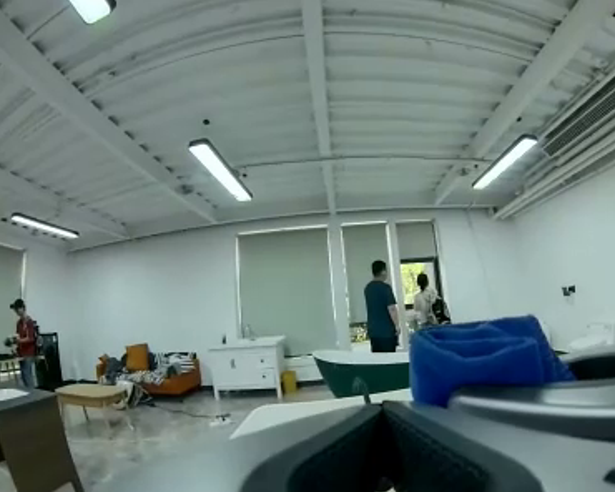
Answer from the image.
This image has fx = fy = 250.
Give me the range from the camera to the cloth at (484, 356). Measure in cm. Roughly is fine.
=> Close to 8 centimeters.
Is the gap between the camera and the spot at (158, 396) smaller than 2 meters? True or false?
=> false
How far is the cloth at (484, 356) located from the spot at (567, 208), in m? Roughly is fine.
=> About 4.30 meters, straight-line.
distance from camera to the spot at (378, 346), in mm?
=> Estimated at 3051 millimeters.
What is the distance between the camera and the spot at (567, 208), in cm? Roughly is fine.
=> It's 240 centimeters away.
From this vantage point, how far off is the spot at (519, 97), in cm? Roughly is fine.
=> Around 160 centimeters.
